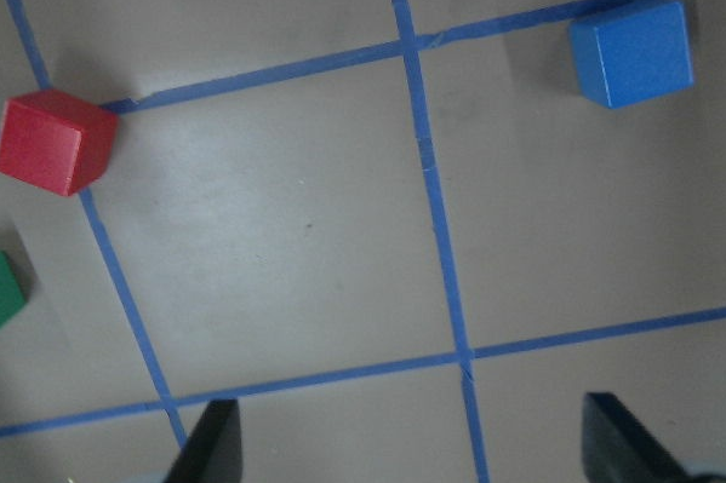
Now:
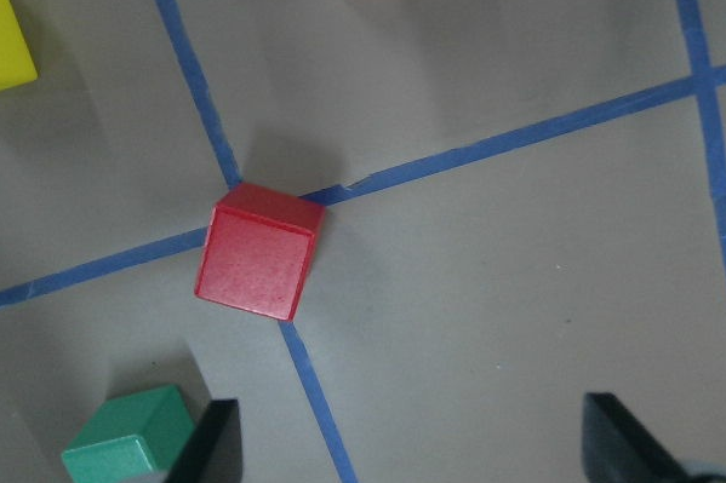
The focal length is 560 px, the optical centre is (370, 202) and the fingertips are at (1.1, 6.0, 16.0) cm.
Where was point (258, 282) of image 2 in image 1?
[45, 165]
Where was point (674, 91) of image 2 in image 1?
[387, 51]
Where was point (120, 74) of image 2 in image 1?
out of view
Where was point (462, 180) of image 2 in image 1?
[226, 105]
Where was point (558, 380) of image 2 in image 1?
[302, 272]
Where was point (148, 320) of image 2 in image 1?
out of view
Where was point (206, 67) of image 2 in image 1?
out of view
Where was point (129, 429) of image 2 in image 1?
out of view
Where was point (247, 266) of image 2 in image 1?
[35, 151]
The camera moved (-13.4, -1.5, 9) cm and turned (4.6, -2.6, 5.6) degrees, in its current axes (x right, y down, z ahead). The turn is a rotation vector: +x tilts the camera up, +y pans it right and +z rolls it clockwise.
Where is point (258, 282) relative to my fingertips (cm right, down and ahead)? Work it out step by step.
Same point in image 1: (45, 165)
Lens distortion: small
Without the rotation = (45, 165) rotated by (-4.6, 2.6, -5.6) degrees = (78, 240)
Disparity in x = 78 - 258 = -180 px
Pixels from centre = 78 - 370 = -292 px
Depth = (focal length * move right - pixels from centre * move ahead) / disparity = (560 * (-13.4) - (-292) * 9) / (-180) = (-7504 - (-2628)) / (-180) = -4876 / (-180) = 27.1 cm
Right of the camera = (x - centre x) * depth / focal length = (258 - 370) * 27.1 / 560 = -5.4 cm
Down from the camera = (y - centre y) * depth / focal length = (282 - 202) * 27.1 / 560 = 3.9 cm
From the fingertips = (right, down, depth) - fingertips = (-5.4, 3.9, 27.1) - (1.1, 6.0, 16.0) = (-6.5, -2.1, 11.1) cm
Between the fingers? no
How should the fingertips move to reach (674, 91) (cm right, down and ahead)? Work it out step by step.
Same point in image 1: (387, 51)
Lens distortion: small
Without the rotation = (387, 51) rotated by (-4.6, 2.6, -5.6) degrees = (399, 96)
Disparity in x = 399 - 674 = -275 px
Pixels from centre = 399 - 370 = 29 px
Depth = (focal length * move right - pixels from centre * move ahead) / disparity = (560 * (-13.4) - 29 * 9) / (-275) = (-7504 - 261) / (-275) = -7765 / (-275) = 28.2 cm
Right of the camera = (x - centre x) * depth / focal length = (674 - 370) * 28.2 / 560 = 15.3 cm
Down from the camera = (y - centre y) * depth / focal length = (91 - 202) * 28.2 / 560 = -5.6 cm
From the fingertips = (right, down, depth) - fingertips = (15.3, -5.6, 28.2) - (1.1, 6.0, 16.0) = (14.2, -11.6, 12.2) cm
Between the fingers? no
